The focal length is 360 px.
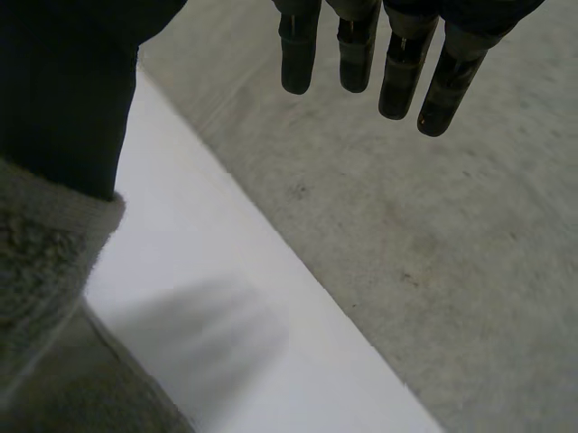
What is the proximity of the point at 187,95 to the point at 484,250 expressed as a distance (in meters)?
0.544

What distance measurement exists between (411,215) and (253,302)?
0.881 ft

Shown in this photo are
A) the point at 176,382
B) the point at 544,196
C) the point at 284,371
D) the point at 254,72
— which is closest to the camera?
the point at 176,382

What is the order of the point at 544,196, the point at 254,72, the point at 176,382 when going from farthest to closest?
the point at 254,72 > the point at 544,196 > the point at 176,382

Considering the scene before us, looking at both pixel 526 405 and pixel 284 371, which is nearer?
pixel 284 371

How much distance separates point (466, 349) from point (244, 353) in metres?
0.346

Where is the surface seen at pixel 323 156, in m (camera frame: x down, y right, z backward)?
(-0.089, 0.059, -0.554)

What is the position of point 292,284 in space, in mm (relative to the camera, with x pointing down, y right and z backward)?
(96, 9, -480)

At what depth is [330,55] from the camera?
1.785 feet

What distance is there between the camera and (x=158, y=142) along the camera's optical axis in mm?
494

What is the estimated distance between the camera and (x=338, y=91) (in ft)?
1.780

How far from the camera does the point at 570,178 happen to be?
439 mm

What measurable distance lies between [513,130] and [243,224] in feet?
1.247

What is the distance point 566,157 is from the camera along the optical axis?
440 mm

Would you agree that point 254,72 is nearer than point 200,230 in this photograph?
No

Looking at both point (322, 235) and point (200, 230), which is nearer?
point (200, 230)

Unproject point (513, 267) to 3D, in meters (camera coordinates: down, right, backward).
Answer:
(0.071, 0.300, -0.464)

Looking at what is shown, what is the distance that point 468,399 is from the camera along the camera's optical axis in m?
0.488

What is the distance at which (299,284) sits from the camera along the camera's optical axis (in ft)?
1.626

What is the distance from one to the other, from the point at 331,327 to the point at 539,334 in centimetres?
26.8

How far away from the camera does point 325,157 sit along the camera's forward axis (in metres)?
0.553

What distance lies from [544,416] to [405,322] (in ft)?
0.656

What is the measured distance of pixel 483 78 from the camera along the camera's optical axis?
47.0cm
